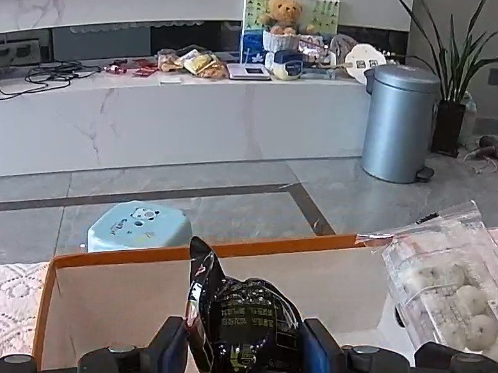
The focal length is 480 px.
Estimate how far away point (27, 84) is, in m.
1.546
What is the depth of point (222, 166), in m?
1.726
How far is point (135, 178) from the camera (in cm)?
162.3
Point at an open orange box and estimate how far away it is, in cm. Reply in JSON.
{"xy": [118, 260], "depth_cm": 35.4}
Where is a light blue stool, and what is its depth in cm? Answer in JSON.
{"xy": [138, 225], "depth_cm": 107.3}
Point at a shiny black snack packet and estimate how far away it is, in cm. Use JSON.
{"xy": [247, 333], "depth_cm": 13.5}
